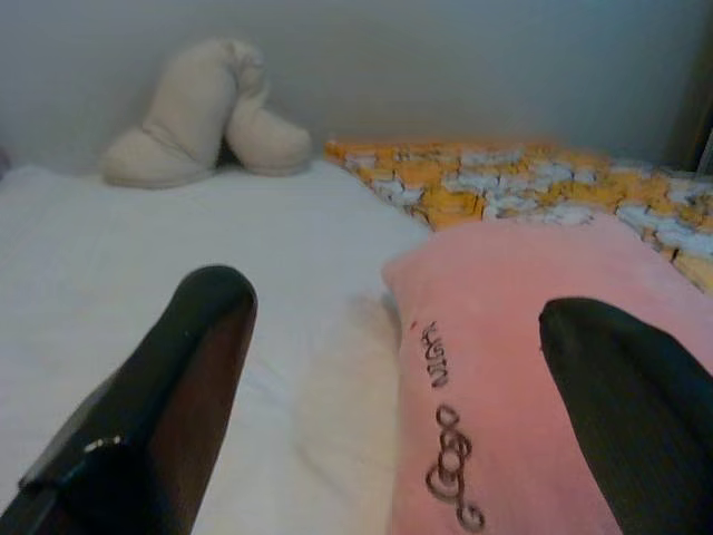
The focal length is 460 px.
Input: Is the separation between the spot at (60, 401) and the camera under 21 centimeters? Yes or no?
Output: No
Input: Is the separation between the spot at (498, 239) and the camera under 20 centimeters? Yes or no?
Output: No
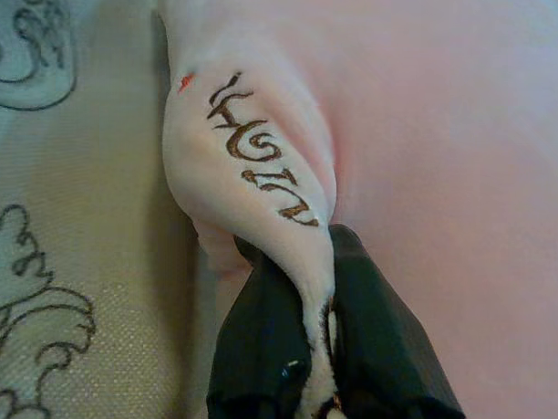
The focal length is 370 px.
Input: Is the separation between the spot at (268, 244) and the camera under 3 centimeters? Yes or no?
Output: No
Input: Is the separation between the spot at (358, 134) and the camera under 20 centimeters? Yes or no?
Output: Yes
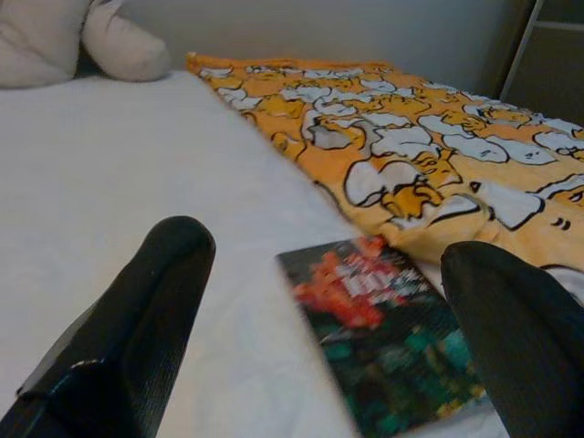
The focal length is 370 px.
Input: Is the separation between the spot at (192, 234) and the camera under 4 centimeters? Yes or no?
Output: No
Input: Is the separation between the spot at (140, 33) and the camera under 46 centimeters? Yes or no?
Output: No
